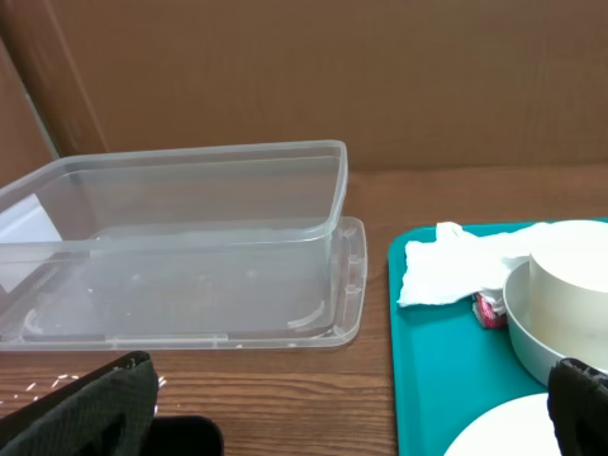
Swinging the camera left or right: which one points it more away from the cup at x=602, y=267?
Left.
To hold on to the cup at x=602, y=267 for as long as possible while panning, which way should the camera go, right or left?
Right.
Turn this picture through a full turn: is the tray at x=459, y=371 then on the right or left of it?
Right.
